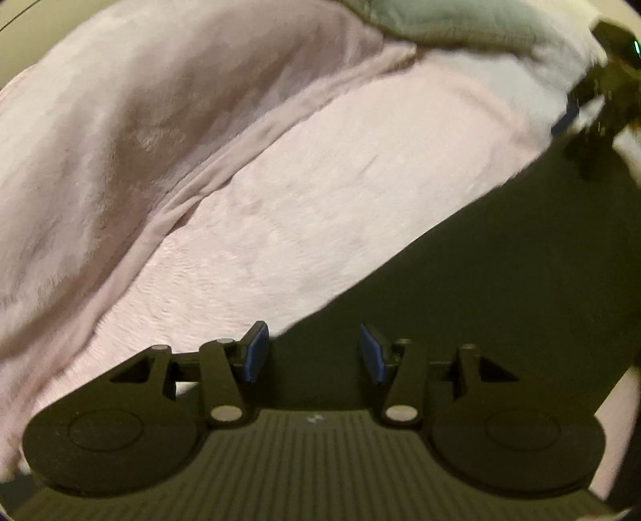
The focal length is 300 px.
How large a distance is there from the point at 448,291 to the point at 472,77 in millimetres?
273

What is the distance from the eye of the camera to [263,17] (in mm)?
167

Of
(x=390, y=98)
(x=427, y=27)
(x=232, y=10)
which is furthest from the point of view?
(x=427, y=27)

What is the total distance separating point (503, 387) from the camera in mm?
62

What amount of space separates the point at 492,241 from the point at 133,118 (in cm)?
23.3

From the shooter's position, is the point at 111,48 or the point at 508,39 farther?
the point at 508,39

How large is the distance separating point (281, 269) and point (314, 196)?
5.3 cm

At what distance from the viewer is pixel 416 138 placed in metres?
0.212

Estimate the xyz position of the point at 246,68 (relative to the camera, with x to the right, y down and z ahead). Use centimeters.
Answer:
(-4.9, -13.2, 17.3)

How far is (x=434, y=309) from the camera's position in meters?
0.158

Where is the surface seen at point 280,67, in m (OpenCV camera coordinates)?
(-0.029, -0.145, 0.193)

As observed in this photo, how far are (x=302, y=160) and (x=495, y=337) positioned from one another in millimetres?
168

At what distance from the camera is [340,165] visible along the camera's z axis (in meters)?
0.197

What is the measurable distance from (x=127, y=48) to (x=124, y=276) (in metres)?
0.143

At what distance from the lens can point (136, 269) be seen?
15.2 centimetres

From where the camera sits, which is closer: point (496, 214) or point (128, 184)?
point (128, 184)

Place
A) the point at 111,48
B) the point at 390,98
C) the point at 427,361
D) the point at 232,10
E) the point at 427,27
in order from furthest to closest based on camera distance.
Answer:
1. the point at 427,27
2. the point at 390,98
3. the point at 232,10
4. the point at 111,48
5. the point at 427,361

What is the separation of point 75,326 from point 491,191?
29.3 cm

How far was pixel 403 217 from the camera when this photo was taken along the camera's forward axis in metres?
0.185

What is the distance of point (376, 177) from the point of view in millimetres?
195

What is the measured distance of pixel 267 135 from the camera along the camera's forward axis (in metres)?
0.197

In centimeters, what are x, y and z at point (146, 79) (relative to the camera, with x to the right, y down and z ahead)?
(-9.9, -10.4, 12.9)

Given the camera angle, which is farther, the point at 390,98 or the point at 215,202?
the point at 390,98
